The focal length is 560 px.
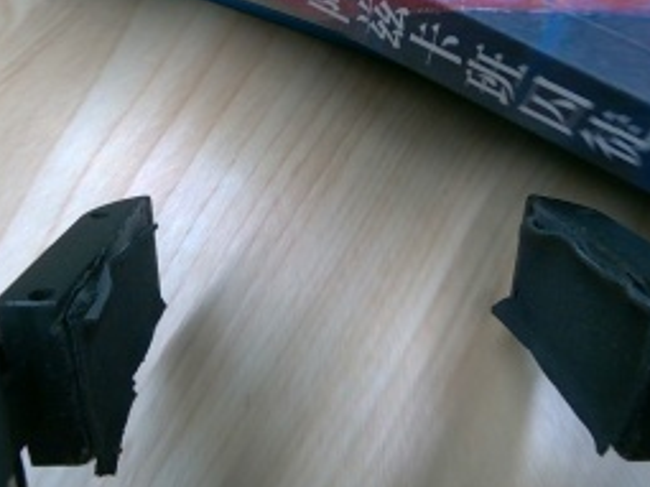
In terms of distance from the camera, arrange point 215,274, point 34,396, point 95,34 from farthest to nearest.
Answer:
point 95,34, point 215,274, point 34,396

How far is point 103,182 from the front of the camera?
0.400 feet

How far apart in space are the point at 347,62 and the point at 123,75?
0.055 m

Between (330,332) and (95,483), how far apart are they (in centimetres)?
5.1

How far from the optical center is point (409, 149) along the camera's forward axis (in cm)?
12.6

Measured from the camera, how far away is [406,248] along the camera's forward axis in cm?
11.6

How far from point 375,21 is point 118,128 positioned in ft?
0.222

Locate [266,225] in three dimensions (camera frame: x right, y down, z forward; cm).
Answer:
(-1.3, -0.4, 11.8)

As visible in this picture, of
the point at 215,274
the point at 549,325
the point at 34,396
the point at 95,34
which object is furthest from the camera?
the point at 95,34

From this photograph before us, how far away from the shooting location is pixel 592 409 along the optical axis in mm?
80

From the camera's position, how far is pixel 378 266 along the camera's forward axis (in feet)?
0.375

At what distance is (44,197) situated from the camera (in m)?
0.120

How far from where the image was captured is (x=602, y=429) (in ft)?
0.257

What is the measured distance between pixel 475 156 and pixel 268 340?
0.061 meters

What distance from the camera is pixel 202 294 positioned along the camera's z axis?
0.111m

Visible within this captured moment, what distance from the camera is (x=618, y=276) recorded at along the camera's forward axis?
0.075 metres

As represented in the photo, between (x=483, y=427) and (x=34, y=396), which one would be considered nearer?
(x=34, y=396)

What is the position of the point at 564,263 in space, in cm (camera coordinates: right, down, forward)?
(3.5, 0.3, 8.3)

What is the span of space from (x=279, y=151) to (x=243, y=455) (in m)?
0.065

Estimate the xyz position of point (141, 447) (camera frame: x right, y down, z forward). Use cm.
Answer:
(-3.4, 3.7, 10.0)

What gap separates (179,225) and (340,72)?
0.054 m

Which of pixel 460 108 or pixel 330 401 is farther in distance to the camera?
pixel 460 108

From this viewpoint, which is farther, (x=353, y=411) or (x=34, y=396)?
(x=353, y=411)
